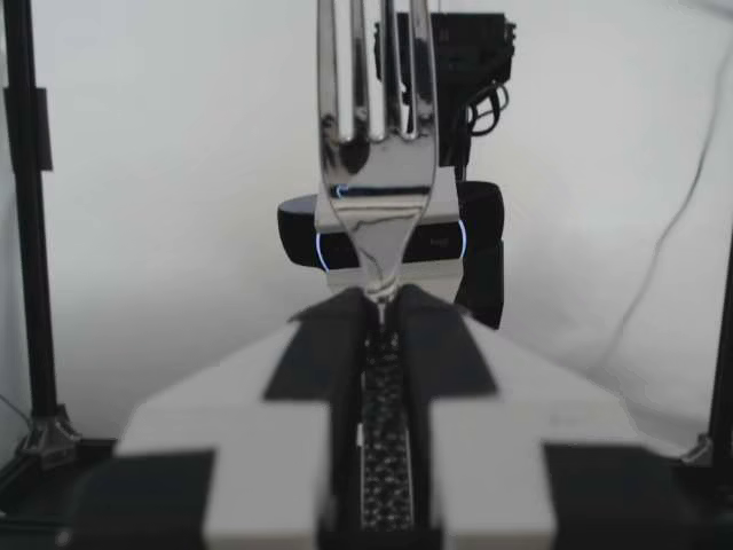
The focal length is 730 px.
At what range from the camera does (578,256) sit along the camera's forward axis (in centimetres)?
84.8

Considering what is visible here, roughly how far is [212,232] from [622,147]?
1.564 feet

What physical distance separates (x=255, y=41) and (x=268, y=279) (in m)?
0.27

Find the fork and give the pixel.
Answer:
(378, 172)

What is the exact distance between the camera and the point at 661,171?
0.81 meters

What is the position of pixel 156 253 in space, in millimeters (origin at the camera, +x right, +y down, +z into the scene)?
(-273, -21, 856)

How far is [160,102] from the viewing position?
0.82 metres

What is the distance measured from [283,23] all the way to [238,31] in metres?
0.05

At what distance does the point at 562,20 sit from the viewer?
0.80 m

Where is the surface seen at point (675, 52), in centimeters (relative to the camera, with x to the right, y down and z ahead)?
(30.8, -23.7, 78.7)

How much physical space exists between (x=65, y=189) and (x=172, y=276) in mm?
155

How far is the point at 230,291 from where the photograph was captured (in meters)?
0.87

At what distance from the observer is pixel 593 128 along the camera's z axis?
0.82 m

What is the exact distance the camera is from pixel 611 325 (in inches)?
33.84

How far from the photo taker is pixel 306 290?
872mm
